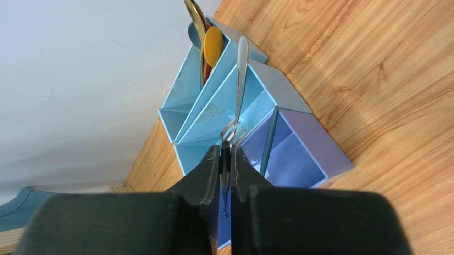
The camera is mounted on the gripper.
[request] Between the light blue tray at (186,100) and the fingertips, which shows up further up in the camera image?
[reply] The light blue tray at (186,100).
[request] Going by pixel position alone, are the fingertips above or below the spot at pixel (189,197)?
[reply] Above.
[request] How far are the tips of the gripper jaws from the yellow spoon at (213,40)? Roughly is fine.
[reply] 0.16 meters.
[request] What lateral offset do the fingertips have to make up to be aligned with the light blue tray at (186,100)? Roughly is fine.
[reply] 0.06 meters left.
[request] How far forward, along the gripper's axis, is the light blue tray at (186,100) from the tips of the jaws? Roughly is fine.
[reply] 0.20 meters.
